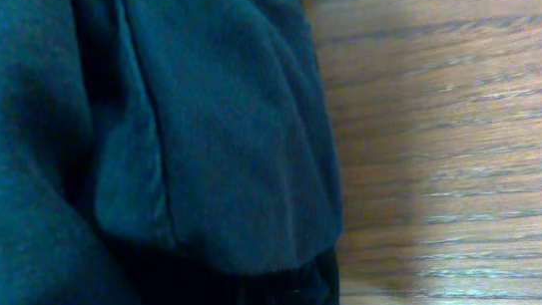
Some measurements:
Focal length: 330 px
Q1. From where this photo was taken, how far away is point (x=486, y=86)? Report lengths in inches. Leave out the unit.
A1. 3.6

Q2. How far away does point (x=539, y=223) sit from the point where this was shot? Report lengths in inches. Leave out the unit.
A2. 3.5

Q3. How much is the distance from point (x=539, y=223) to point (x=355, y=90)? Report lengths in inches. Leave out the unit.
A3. 2.4

